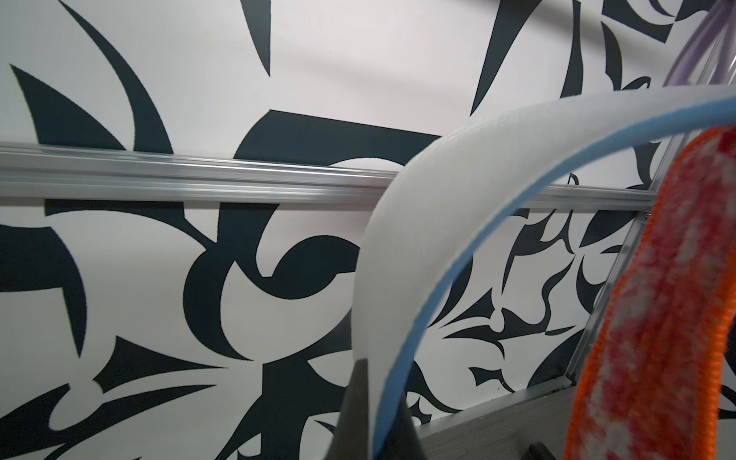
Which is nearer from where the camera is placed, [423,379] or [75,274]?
[75,274]

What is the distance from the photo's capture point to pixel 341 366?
15.67 inches

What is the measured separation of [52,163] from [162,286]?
127 millimetres

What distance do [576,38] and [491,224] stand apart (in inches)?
17.10

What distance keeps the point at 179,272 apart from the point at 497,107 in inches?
15.81

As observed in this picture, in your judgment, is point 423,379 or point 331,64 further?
point 423,379

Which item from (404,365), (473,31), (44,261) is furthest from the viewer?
(473,31)

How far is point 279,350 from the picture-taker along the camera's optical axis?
1.153 feet

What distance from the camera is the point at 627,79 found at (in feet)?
1.321

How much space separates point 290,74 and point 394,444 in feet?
0.880

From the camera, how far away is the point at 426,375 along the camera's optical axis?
0.477 metres

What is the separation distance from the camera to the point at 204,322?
303mm

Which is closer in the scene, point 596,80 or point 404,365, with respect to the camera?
point 404,365

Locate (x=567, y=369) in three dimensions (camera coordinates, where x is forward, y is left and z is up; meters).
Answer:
(0.674, -0.489, -0.319)

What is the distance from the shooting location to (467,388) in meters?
0.534

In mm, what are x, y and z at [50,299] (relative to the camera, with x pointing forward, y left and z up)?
(242, 279, -57)

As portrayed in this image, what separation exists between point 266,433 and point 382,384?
41.5 centimetres

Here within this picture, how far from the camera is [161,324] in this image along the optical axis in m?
0.286

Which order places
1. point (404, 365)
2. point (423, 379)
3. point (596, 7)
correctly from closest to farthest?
point (404, 365), point (596, 7), point (423, 379)

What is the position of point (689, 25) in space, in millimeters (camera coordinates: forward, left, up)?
(411, -500, 297)

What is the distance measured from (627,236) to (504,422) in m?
0.437

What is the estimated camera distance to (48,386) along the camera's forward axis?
10.42 inches

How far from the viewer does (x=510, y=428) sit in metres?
0.509
